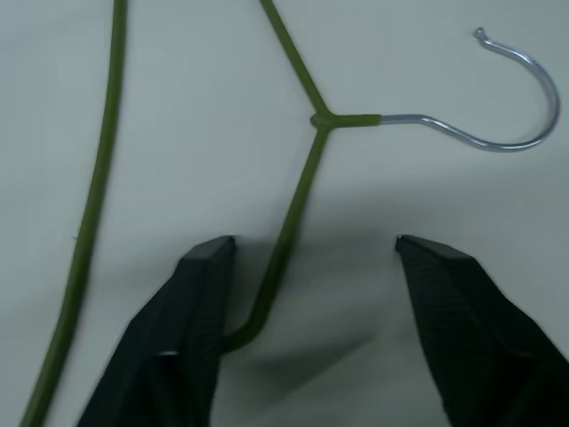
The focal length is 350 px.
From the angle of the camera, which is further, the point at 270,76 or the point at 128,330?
the point at 270,76

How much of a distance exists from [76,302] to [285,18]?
12.4 centimetres

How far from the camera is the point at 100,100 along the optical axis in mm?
119

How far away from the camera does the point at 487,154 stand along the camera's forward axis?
12.2 cm

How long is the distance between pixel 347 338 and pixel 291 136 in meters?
0.07

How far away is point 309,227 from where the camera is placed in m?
0.11

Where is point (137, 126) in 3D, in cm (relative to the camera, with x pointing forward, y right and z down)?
(11.7, -4.8, -2.9)

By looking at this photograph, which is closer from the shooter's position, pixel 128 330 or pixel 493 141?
pixel 128 330

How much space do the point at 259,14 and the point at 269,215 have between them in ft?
0.27

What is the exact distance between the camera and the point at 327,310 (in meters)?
0.10

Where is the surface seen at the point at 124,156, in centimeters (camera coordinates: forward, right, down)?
(11.3, -5.1, -1.9)

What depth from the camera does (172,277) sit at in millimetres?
73

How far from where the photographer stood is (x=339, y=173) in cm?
11.5

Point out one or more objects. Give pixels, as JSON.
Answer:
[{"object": "olive wire hanger", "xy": [302, 182]}]

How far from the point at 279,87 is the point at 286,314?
3.03 inches

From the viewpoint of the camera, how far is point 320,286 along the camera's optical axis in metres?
0.10

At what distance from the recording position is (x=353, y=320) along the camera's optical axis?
0.330 feet

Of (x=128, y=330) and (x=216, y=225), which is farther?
(x=216, y=225)
